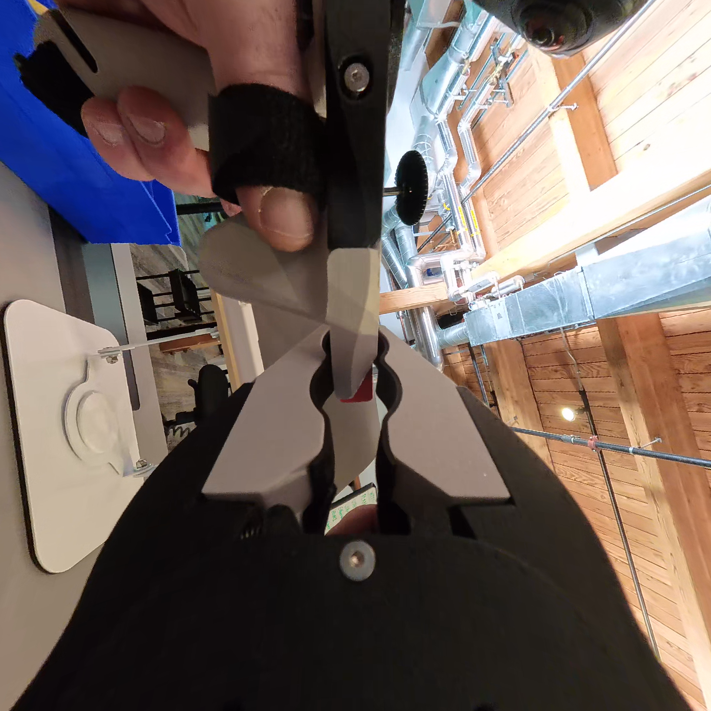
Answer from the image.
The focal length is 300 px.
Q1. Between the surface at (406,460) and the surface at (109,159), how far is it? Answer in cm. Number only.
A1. 15

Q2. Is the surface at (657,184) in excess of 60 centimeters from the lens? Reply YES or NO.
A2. YES

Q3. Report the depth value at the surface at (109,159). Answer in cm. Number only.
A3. 11

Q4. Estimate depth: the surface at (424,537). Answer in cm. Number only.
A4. 5

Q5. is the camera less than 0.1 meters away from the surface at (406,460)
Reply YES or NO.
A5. YES

